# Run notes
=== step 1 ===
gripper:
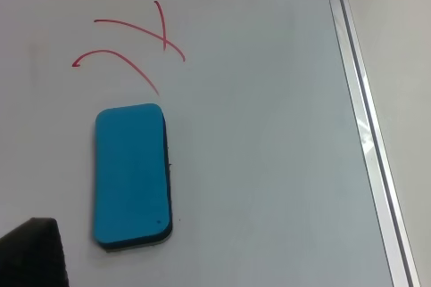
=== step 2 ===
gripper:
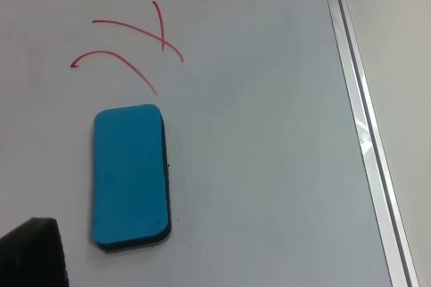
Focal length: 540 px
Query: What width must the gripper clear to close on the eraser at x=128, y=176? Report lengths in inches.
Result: 2 inches
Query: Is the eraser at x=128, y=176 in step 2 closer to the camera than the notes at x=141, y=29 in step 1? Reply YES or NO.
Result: YES
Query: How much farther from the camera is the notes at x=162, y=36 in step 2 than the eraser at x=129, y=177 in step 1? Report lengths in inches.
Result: 5 inches
